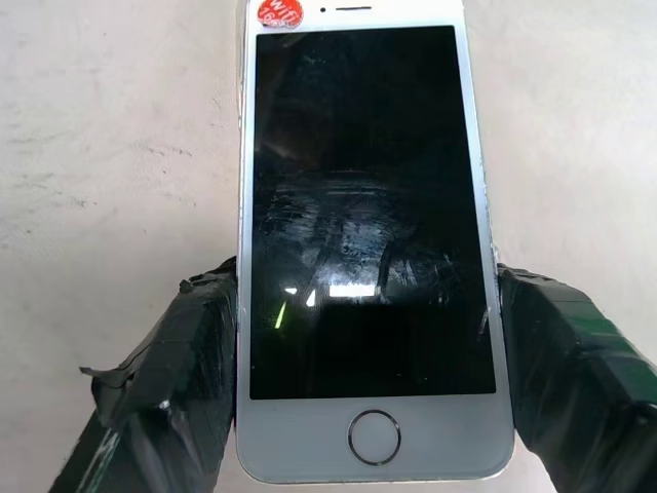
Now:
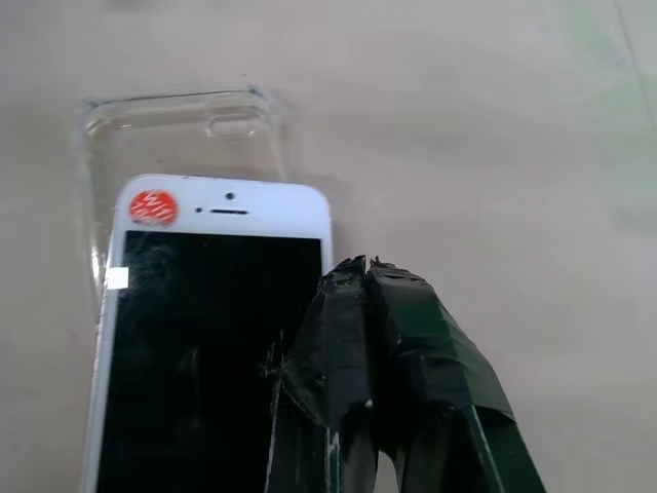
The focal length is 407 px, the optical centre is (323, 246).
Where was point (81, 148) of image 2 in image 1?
out of view
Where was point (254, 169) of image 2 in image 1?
out of view
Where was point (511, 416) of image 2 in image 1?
on the gripper
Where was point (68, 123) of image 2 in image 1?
out of view
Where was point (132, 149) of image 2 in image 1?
out of view
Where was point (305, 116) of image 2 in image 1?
out of view
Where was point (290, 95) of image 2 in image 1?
out of view
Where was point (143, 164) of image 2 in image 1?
out of view
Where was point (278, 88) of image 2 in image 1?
out of view
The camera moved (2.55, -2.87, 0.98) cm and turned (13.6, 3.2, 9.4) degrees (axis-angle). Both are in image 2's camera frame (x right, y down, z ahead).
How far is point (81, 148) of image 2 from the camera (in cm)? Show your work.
Match in image 1: out of view, so can't triangulate
Depth by eye ≈ 12.1 cm
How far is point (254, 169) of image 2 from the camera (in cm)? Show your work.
Match in image 1: out of view, so can't triangulate
Depth by eye ≈ 13.6 cm
